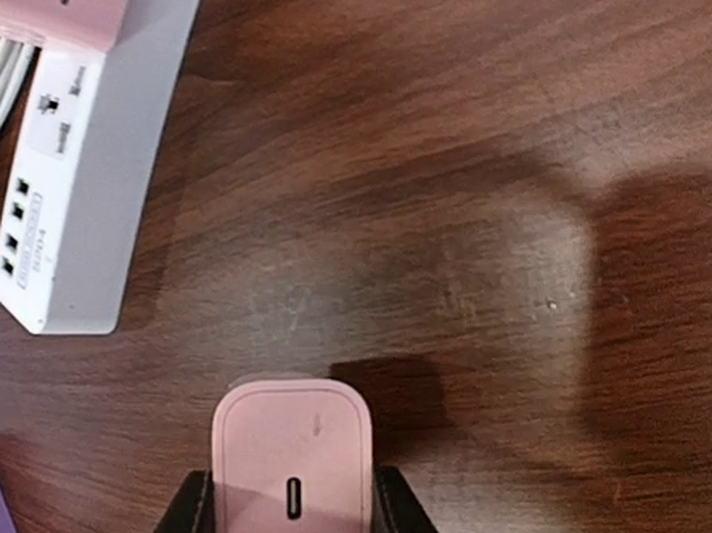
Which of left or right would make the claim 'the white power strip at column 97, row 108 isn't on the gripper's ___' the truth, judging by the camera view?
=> Right
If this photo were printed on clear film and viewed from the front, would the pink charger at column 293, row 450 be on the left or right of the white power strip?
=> Right
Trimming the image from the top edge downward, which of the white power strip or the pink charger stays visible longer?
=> The pink charger
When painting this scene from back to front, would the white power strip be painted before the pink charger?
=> Yes
